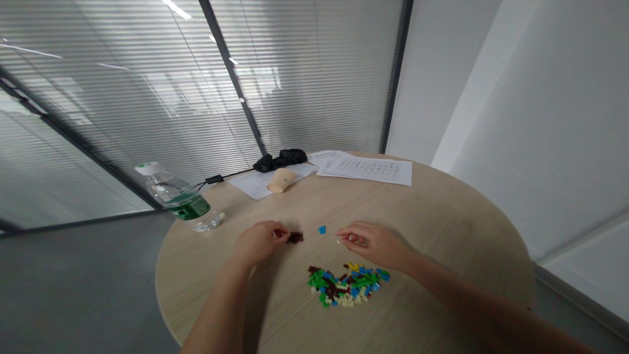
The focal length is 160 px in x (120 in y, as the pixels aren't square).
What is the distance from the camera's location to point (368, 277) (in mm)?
265

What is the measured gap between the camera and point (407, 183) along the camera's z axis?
515 mm

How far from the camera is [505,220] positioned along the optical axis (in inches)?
13.77

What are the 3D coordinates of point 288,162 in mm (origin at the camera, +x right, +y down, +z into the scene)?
(-108, -82, 685)

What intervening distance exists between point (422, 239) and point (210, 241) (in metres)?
0.458

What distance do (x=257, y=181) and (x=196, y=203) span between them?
0.259m

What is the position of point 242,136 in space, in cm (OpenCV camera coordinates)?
(-151.1, -115.3, 355.4)

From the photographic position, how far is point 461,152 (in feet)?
3.128

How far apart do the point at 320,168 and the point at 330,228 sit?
13.59 inches

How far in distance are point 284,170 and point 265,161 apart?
14.4 cm

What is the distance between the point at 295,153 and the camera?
692mm

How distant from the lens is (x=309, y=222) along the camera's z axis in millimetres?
400

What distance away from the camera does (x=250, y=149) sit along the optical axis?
3331 millimetres

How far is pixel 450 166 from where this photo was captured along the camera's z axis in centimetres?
100.4

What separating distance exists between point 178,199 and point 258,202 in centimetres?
18.8

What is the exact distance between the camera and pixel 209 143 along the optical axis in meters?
3.092

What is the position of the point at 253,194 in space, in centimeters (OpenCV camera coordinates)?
(-19.3, 7.3, 53.3)

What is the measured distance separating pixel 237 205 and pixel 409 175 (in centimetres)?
57.5
